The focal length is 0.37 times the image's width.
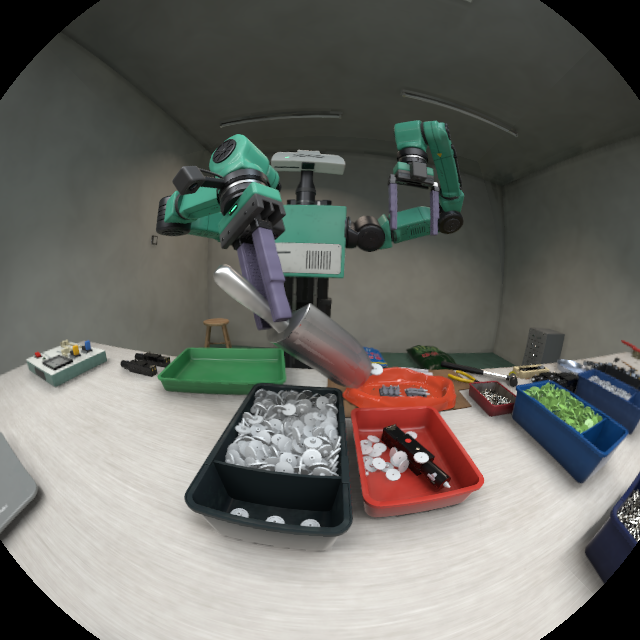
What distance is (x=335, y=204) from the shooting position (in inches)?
102.41

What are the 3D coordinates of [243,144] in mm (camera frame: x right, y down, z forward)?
(-97, -222, 227)

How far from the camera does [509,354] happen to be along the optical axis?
2.507 metres

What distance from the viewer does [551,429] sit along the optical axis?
0.670 feet

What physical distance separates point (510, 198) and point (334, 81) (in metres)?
2.859

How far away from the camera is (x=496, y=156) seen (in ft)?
5.618

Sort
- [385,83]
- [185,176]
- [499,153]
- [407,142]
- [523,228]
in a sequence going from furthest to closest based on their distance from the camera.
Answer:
[523,228]
[499,153]
[385,83]
[407,142]
[185,176]

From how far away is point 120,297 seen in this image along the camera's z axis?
134.1 cm

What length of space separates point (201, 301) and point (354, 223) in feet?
8.524

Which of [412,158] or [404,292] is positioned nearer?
[412,158]

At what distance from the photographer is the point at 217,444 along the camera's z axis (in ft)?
0.653

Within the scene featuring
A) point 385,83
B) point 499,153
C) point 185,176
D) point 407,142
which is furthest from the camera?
point 499,153

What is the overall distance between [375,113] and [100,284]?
2.723 meters

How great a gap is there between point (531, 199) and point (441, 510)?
3.562 metres

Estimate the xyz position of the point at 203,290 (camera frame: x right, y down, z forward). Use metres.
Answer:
(-1.501, -0.380, 2.745)

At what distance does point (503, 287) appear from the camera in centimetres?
268.8

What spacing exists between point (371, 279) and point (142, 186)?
264.0cm

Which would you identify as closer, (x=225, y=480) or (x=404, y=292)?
(x=225, y=480)

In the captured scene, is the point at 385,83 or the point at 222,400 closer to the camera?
the point at 222,400

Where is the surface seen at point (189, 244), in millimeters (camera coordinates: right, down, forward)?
(-1491, -862, 2292)

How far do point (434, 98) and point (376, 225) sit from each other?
182.6 centimetres

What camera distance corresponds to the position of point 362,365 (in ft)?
0.870

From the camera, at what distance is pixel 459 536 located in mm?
131
